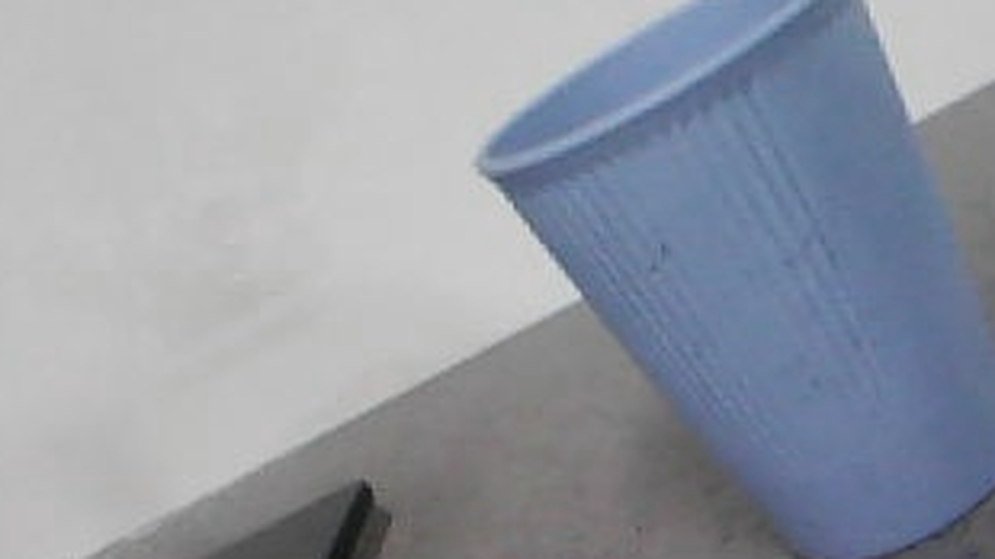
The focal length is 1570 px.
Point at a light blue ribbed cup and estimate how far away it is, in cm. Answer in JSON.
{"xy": [723, 178], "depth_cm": 26.8}
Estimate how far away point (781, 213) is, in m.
0.273
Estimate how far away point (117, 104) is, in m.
0.581
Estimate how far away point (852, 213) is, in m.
0.279
